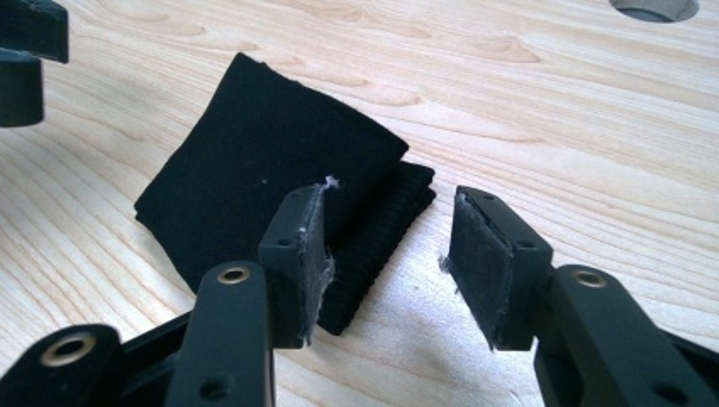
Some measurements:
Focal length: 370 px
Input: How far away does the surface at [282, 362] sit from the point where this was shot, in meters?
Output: 0.128 m.
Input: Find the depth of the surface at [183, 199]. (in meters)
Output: 0.140 m.
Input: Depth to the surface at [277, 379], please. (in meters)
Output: 0.125 m.
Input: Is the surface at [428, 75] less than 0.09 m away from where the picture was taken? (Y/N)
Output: N.
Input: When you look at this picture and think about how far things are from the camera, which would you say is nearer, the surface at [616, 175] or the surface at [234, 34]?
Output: The surface at [616, 175].
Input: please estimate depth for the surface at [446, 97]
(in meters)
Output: 0.199 m.
